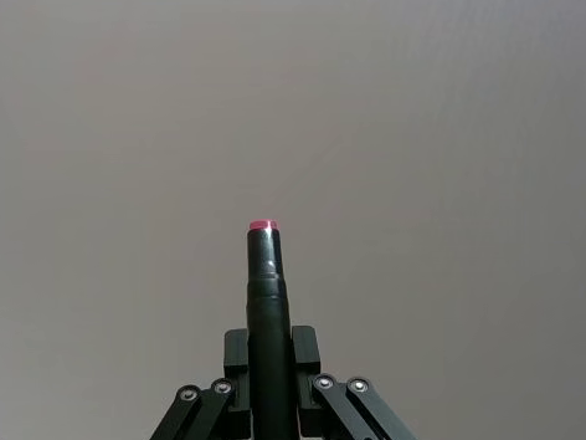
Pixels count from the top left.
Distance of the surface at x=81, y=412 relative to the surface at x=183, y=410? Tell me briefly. About 28.6 cm.
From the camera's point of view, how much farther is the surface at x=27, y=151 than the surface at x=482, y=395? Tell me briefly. Estimated 10.3 cm.
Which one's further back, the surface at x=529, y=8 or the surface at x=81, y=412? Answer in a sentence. I think the surface at x=81, y=412.
